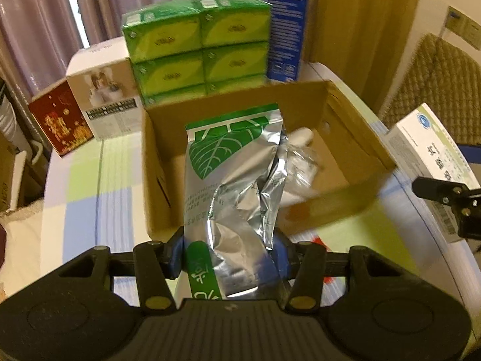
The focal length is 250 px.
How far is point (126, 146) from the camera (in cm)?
49.9
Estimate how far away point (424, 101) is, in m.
0.697
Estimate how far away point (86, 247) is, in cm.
36.3
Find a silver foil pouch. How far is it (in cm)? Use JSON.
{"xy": [236, 153], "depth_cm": 14.3}
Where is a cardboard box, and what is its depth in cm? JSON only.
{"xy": [100, 77], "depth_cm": 39.2}
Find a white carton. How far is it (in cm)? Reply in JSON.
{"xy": [420, 144], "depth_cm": 16.5}
